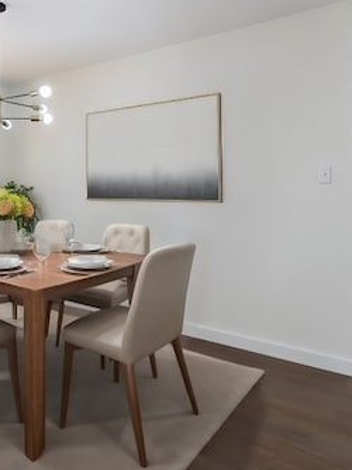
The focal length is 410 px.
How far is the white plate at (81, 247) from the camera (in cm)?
279.3
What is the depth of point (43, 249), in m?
2.452
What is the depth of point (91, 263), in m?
2.223
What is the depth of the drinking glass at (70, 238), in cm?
282.8
